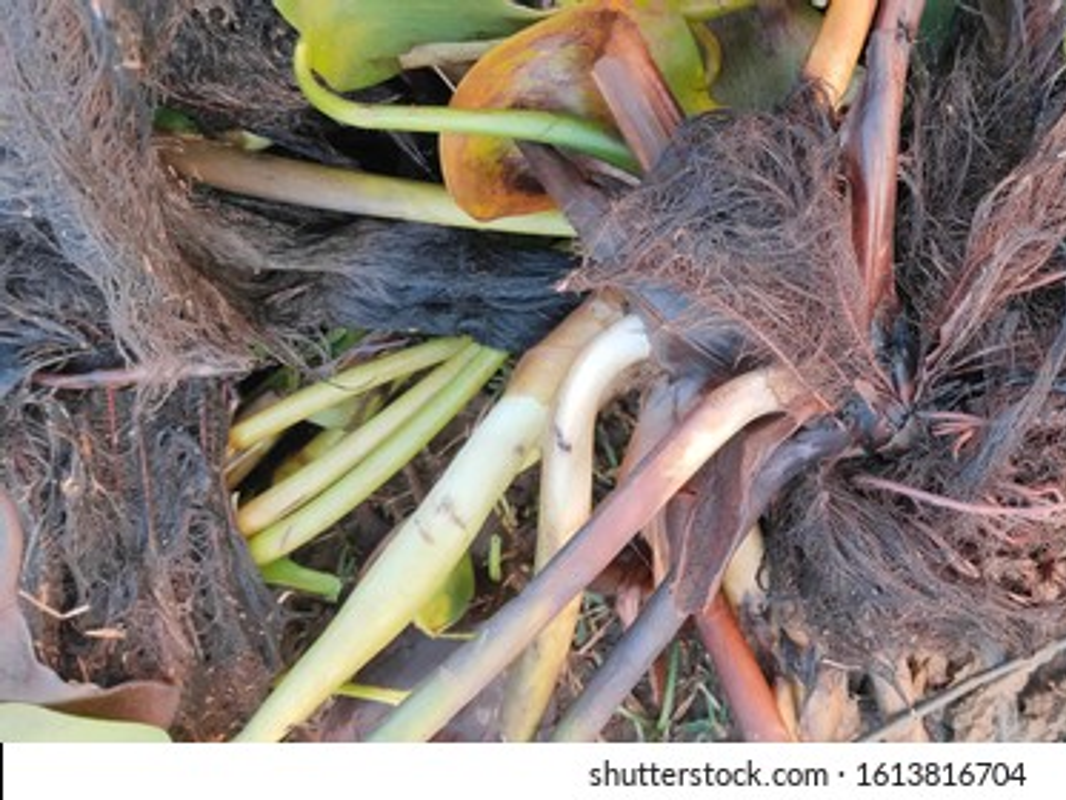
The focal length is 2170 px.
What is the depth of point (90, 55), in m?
0.799
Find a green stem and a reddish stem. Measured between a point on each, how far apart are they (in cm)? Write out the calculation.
Green stem: at (432, 532), depth ≈ 88.8 cm
Reddish stem: at (741, 675), depth ≈ 90.9 cm
Difference across the image ≈ 14.0 cm
Depth difference = 90.9 - 88.8 = 2.1 cm
Straight-line distance = √(difference across the image² + depth difference²) = √(14.0² + 2.1²) = 14.2 cm
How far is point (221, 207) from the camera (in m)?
0.881
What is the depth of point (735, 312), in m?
0.816
